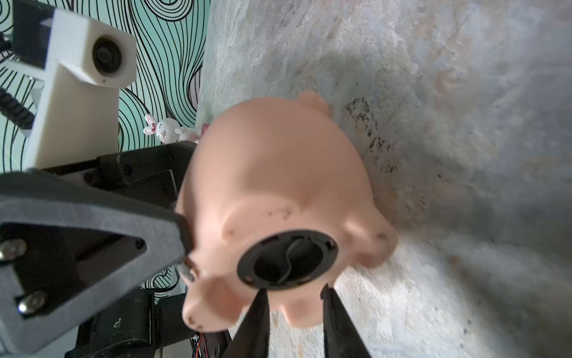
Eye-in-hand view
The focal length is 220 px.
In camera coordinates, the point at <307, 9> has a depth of 8 inches.
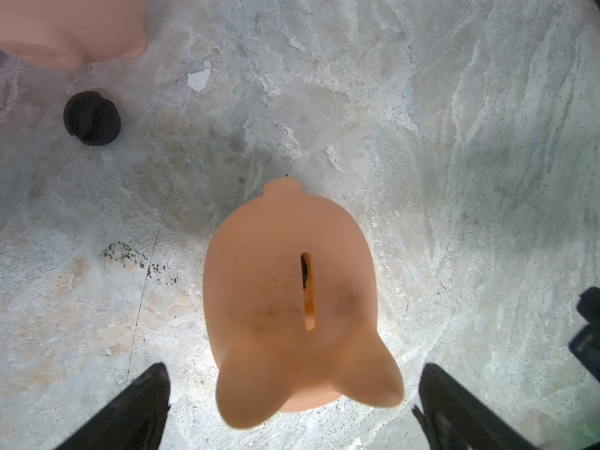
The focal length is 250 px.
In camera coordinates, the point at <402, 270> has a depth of 9 inches.
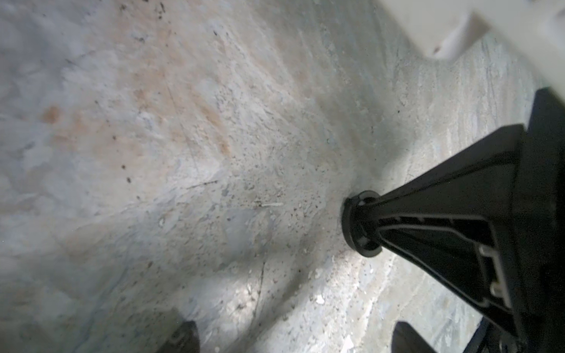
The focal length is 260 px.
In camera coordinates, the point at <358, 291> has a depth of 6 inches.
